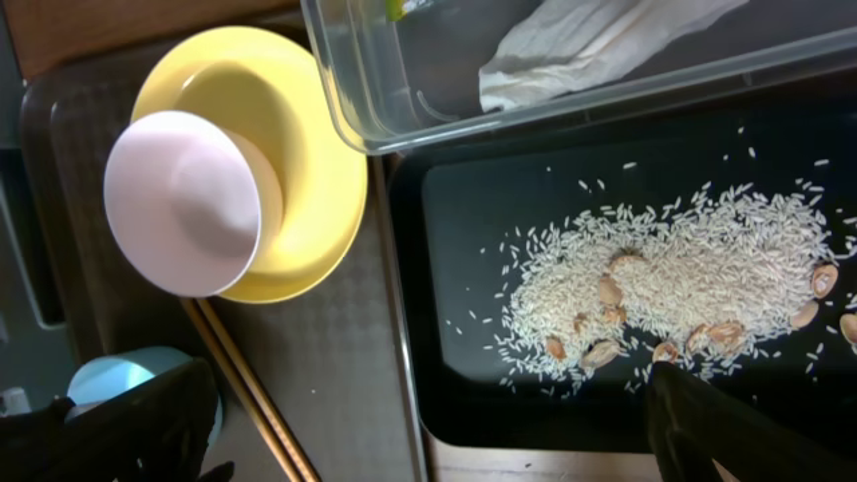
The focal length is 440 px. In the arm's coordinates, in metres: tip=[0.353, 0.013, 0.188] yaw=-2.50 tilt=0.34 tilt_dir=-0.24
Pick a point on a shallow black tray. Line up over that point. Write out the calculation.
Shallow black tray: pixel (472, 192)
Where the gripper would land: (493, 244)
Error right in the picture ~ -0.014 m
Error up in the picture ~ 0.034 m
Picture right, in the arm's axes = (cos(yaw), sin(yaw)) = (cos(-2.50), sin(-2.50)) = (-0.801, -0.598)
Picture up, in the arm's axes = (-sin(yaw), cos(yaw)) = (0.598, -0.801)
Move = error right * picture right + error up * picture up = -0.014 * (-0.801, -0.598) + 0.034 * (0.598, -0.801) = (0.032, -0.019) m
Goal = tip + move = (0.353, 0.013) + (0.032, -0.019) = (0.385, -0.006) m
Distance to move = sqrt(0.032**2 + (-0.019)**2) = 0.037 m
Already lined up (within 0.02 m)? 0.037 >= 0.02, so no
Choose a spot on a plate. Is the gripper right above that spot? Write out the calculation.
Plate: pixel (236, 75)
Where the gripper would land: (493, 244)
Error right in the picture ~ -0.182 m
Error up in the picture ~ 0.112 m
Picture right, in the arm's axes = (cos(yaw), sin(yaw)) = (cos(-2.50), sin(-2.50)) = (-0.801, -0.598)
Picture up, in the arm's axes = (-sin(yaw), cos(yaw)) = (0.598, -0.801)
Move = error right * picture right + error up * picture up = -0.182 * (-0.801, -0.598) + 0.112 * (0.598, -0.801) = (0.213, 0.019) m
Goal = tip + move = (0.353, 0.013) + (0.213, 0.019) = (0.566, 0.032) m
Distance to move = sqrt(0.213**2 + 0.019**2) = 0.214 m
Lined up (within 0.02 m)? 0.214 >= 0.02, so no
